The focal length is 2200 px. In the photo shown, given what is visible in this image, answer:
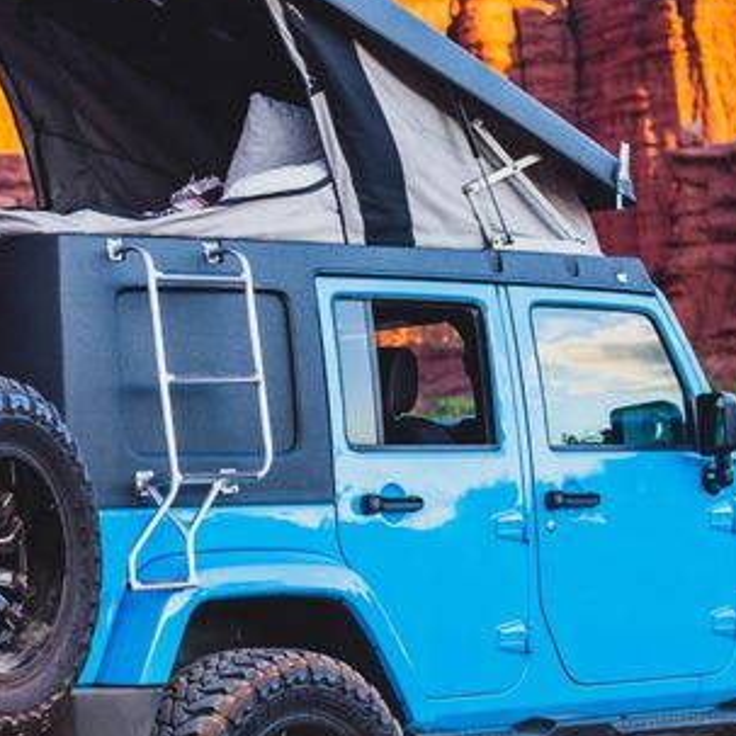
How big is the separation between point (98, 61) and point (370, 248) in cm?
186

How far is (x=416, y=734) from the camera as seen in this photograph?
675 centimetres

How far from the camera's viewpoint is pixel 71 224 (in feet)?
21.3

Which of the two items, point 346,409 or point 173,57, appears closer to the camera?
point 346,409

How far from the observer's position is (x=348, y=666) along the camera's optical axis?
6.53m

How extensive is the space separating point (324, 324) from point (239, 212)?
1.48ft

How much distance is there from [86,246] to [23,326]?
0.93ft

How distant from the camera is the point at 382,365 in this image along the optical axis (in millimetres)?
7185

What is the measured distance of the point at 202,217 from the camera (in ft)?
22.0

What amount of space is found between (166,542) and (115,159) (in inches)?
103

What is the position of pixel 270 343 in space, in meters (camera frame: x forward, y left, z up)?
(6.59, 0.29, 0.07)

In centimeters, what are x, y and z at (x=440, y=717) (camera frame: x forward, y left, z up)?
(680, -22, -107)

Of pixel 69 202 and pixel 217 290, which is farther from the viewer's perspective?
pixel 69 202

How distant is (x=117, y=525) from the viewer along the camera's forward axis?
6.04 metres

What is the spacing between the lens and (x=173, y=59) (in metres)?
8.14

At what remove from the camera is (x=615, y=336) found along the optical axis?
7654mm

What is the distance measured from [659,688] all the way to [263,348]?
75.9 inches

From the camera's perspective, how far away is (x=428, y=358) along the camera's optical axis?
14747 mm

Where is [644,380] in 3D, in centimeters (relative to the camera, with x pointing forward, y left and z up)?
(770, -96, -4)

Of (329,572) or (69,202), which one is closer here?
(329,572)

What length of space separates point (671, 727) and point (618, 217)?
6155 centimetres
